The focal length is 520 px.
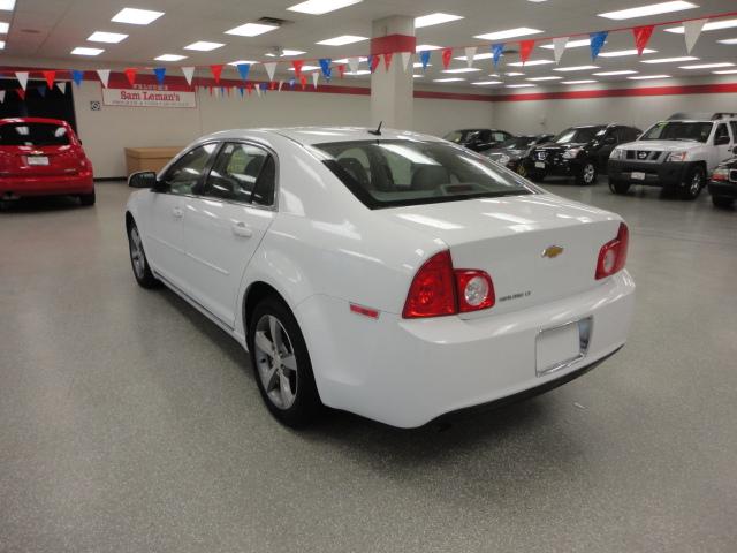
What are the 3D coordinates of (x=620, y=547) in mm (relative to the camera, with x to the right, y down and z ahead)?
(818, 882, 1695)

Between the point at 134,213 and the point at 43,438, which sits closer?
the point at 43,438

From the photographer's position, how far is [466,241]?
175 centimetres

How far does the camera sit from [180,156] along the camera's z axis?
3.55m

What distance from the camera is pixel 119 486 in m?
1.98

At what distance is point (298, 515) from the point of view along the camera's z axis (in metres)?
1.84

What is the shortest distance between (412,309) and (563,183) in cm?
1308

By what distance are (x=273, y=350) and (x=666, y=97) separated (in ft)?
78.0

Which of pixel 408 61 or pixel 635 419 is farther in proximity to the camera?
pixel 408 61

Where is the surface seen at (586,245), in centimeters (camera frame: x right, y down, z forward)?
(87, -12, 207)

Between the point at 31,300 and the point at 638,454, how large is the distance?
4420 mm

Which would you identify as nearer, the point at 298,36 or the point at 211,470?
the point at 211,470

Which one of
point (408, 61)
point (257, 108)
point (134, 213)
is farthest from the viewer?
point (257, 108)

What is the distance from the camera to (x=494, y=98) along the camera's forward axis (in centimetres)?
2658

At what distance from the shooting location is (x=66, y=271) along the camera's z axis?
5.12m

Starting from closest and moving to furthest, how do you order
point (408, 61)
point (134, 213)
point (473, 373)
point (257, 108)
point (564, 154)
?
point (473, 373)
point (134, 213)
point (408, 61)
point (564, 154)
point (257, 108)

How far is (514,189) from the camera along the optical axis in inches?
101

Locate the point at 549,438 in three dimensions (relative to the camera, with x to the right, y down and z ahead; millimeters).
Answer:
(810, 722, 2328)

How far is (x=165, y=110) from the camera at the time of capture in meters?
16.8

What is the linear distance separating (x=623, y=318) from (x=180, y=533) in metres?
1.91

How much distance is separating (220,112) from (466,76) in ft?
31.0

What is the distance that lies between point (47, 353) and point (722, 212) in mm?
9998

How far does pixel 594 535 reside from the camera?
1.75 meters
